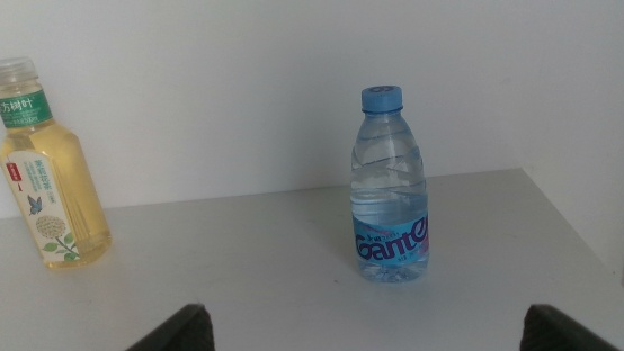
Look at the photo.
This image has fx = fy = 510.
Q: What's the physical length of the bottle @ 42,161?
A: 0.205 m.
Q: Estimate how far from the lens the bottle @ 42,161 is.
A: 0.475 m.
